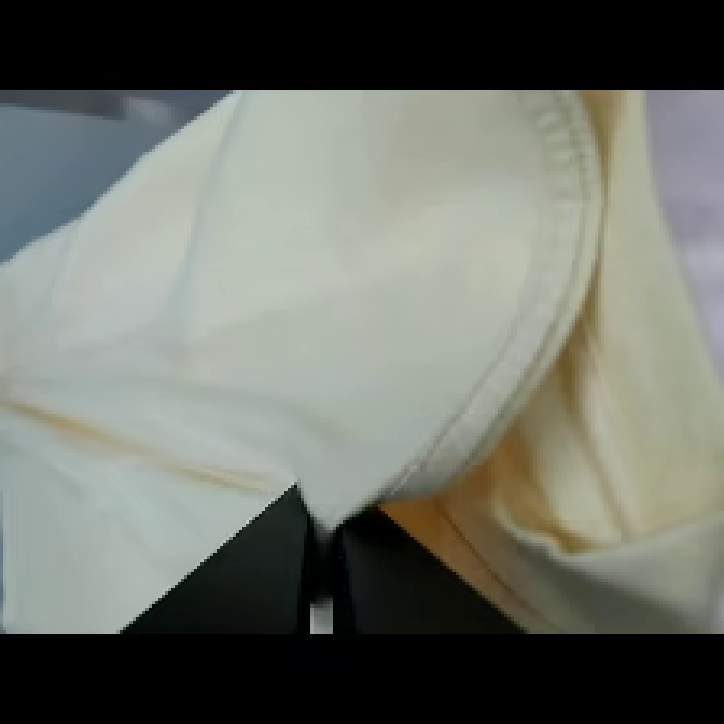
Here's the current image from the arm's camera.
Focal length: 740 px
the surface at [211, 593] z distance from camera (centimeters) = 11.1
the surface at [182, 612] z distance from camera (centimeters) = 10.5
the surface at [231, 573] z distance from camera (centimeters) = 11.7
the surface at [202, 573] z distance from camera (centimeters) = 11.7
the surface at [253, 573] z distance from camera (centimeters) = 11.8
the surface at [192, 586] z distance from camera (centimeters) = 11.2
